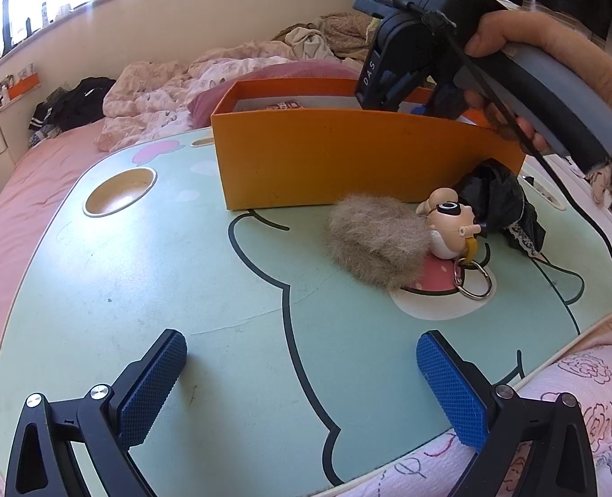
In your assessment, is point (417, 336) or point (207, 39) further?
point (207, 39)

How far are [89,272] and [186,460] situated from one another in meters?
0.148

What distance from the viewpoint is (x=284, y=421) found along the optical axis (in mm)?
104

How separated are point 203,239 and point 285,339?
0.093m

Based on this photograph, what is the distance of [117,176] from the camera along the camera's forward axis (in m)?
0.244

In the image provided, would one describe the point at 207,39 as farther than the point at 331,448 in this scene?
Yes

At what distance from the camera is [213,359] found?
4.82 inches

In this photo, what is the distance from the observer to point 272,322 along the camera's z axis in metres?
0.139

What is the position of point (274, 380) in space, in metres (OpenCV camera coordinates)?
(-0.015, 0.061, 0.117)

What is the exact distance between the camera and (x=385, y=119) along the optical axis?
154mm

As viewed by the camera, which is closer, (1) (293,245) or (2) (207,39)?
(1) (293,245)

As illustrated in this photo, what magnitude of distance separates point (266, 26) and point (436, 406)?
1520mm

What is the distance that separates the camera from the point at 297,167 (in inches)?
7.00

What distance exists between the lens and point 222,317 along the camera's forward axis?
0.140 metres

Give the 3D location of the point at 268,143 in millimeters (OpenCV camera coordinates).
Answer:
(-23, -65, 162)

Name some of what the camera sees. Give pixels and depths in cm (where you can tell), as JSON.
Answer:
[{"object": "pink bed", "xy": [4, 232]}, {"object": "black lace-trimmed cloth", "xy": [502, 200]}, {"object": "green lap table", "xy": [168, 268], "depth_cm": 16.2}, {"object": "cartoon doll keychain", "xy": [452, 223]}, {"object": "orange box", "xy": [346, 157], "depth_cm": 17.5}, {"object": "grey-brown fur pompom", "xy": [374, 236]}]

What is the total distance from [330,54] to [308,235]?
1242 millimetres

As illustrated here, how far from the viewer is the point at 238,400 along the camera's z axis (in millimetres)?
109
